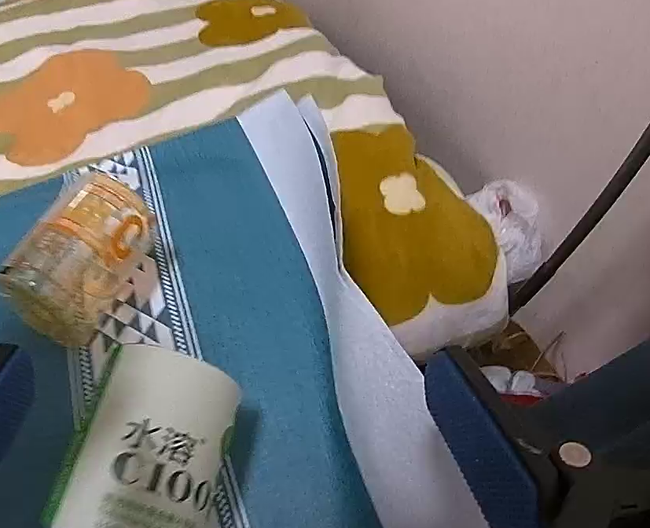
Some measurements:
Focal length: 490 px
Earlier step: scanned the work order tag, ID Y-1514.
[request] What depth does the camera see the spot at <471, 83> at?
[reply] 719 mm.
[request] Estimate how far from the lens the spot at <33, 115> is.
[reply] 603 mm.
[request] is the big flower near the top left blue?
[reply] no, it's orange
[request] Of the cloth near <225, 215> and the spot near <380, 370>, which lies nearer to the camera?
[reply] The spot near <380, 370>.
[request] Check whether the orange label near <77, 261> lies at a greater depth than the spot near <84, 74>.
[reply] No.
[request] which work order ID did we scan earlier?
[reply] The scanned work order ID was Y-1514.
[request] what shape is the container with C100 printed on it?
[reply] It's roughly cylindrical.
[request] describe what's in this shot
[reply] A clear container with an orange label and a pale printed container lie on a teal cloth, next to striped floral fabric and a plain wall.
